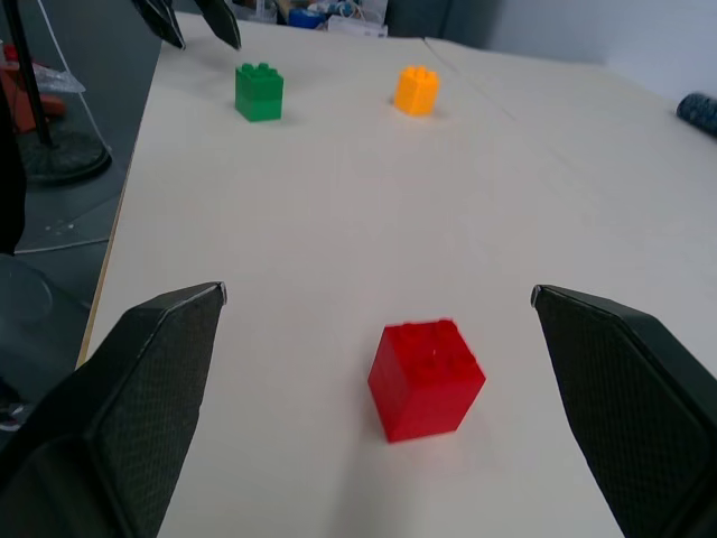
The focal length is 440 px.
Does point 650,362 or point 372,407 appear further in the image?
point 372,407

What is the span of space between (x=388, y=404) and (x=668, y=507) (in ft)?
0.393

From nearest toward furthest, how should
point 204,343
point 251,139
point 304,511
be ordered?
point 204,343
point 304,511
point 251,139

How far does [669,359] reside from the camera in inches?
2.52

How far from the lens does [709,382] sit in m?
0.060

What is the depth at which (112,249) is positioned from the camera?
235 millimetres

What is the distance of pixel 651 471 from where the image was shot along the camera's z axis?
6.3 cm

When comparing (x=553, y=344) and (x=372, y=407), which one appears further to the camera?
(x=372, y=407)

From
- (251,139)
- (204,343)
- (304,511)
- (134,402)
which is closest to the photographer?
(134,402)

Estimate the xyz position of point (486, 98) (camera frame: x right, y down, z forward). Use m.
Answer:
(0.167, -0.213, 0.549)

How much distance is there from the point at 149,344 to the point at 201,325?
0.022 metres

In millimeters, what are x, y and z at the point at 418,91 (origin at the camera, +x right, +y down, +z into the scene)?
(65, -175, 436)

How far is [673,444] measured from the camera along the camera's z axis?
0.060m

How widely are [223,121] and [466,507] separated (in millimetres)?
337

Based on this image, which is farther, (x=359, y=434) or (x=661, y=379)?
(x=359, y=434)

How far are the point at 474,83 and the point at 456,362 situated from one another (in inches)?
20.84

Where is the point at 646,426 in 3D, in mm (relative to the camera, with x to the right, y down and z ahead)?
(43, 23, 64)

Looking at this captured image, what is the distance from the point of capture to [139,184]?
0.935ft

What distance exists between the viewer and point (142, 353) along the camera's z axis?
0.208ft

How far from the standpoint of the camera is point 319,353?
205 mm

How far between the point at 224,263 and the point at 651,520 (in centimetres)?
21.3

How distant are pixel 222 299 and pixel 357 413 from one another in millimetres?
105

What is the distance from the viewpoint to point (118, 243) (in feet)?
0.782
